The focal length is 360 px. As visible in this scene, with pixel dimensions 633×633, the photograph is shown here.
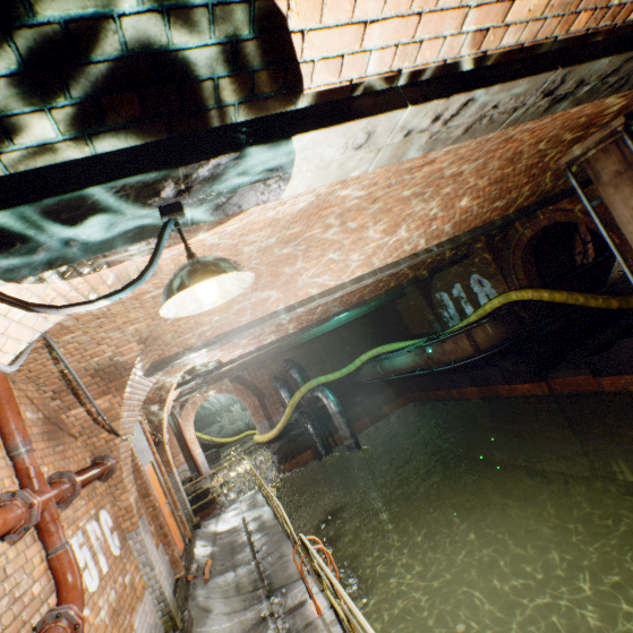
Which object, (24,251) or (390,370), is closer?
(24,251)

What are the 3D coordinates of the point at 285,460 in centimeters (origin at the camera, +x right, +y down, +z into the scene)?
(-156, 726, 1808)

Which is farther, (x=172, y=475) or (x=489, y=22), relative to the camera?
(x=172, y=475)

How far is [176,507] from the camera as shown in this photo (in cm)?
897

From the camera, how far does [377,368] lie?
18414mm

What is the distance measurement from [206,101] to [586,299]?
14173 millimetres

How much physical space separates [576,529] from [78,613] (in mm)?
13991

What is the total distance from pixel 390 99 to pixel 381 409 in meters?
19.6

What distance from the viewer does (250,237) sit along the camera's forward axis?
3807mm

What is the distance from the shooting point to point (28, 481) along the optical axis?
325 centimetres

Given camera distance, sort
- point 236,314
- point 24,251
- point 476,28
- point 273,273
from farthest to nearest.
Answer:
point 236,314
point 273,273
point 476,28
point 24,251

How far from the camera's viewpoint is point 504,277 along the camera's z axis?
14884 millimetres

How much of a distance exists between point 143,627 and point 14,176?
18.4 feet

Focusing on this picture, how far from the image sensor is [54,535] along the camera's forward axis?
323 cm

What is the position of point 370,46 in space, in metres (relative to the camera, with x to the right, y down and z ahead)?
(0.25, -1.25, 1.72)

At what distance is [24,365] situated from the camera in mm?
4060

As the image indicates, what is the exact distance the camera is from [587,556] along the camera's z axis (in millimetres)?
10609

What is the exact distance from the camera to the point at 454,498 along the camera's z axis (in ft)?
54.1

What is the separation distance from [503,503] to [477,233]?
11561 mm

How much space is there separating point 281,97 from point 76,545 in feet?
15.6

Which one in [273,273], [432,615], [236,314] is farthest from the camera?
[432,615]

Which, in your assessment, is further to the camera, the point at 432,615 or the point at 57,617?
the point at 432,615

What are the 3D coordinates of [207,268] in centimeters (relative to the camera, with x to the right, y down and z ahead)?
(-48, -21, 157)
